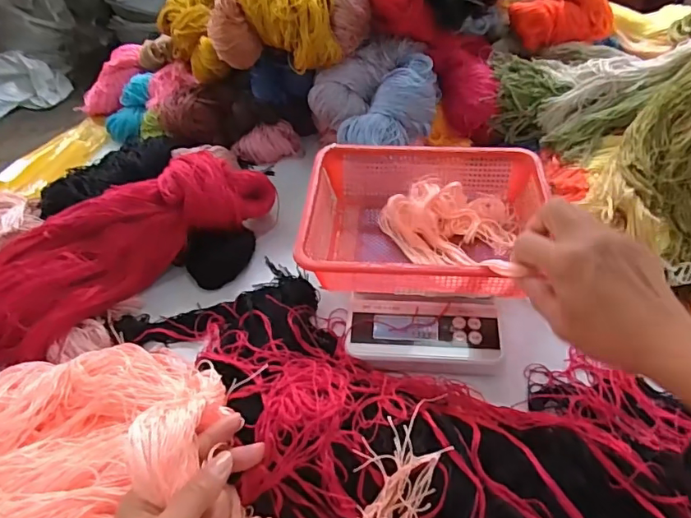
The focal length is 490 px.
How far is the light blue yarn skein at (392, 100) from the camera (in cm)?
63.0
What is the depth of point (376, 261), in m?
0.491
